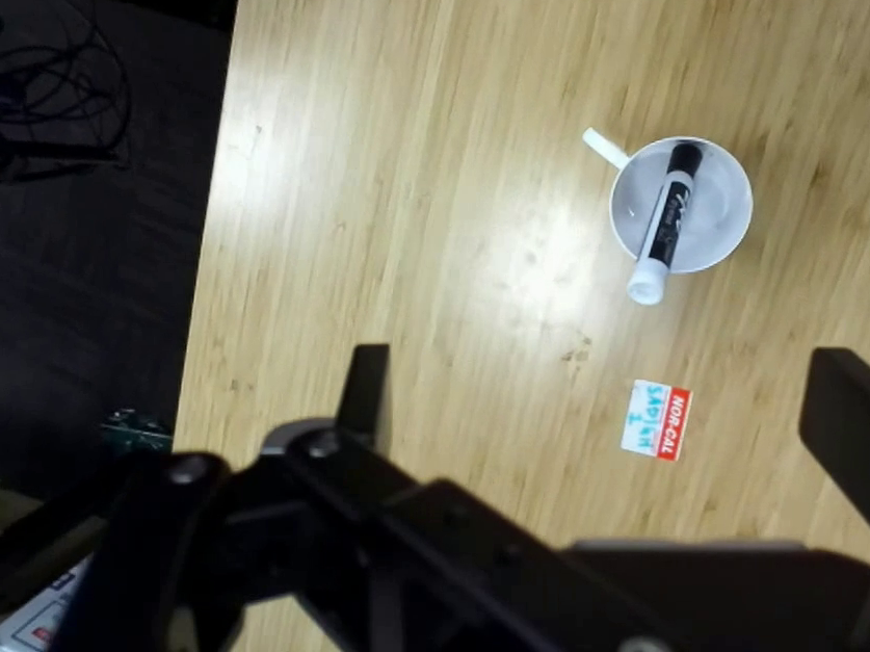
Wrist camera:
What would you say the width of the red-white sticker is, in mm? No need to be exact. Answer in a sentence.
For the red-white sticker, the width is 38 millimetres.
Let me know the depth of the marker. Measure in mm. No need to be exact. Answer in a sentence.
From where the picture was taken, the marker is about 387 millimetres away.
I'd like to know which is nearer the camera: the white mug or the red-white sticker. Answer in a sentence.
Between the white mug and the red-white sticker, the lens is nearest to the white mug.
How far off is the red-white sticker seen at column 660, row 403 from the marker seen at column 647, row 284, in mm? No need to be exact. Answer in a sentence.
A straight line from the marker seen at column 647, row 284 to the red-white sticker seen at column 660, row 403 would be 149 millimetres long.
